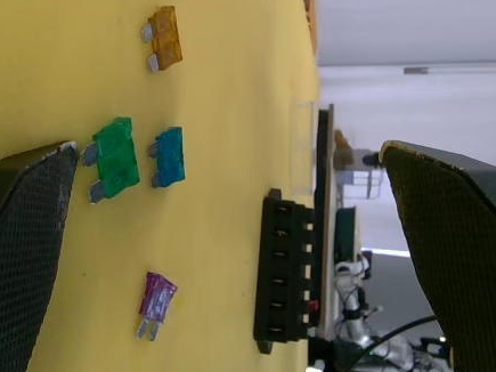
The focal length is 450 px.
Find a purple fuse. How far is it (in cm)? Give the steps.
Pixel: (157, 300)
Edge pixels: (150, 339), (163, 276)
Apparent size = √((163 - 150)² + (339 - 276)²) = 64 px
Real size ≈ 2.1 cm
Distance = focal length · real size / apparent size = 450 · 2.1 / 64 = 14.8 cm
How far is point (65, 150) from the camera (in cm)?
9.7
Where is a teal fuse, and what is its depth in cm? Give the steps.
Pixel: (167, 156)
Edge pixels: (165, 131), (168, 186)
Apparent size = √((168 - 165)² + (186 - 131)²) = 55 px
Real size ≈ 1.9 cm
Distance = focal length · real size / apparent size = 450 · 1.9 / 55 = 15.5 cm
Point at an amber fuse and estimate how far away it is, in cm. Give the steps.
Pixel: (164, 38)
Edge pixels: (157, 10), (165, 69)
Apparent size = √((165 - 157)² + (69 - 10)²) = 60 px
Real size ≈ 2.0 cm
Distance = focal length · real size / apparent size = 450 · 2.0 / 60 = 15.0 cm
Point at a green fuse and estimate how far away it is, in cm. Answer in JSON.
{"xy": [116, 156], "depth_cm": 12.0}
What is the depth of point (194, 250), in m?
0.19
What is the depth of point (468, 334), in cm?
7.0
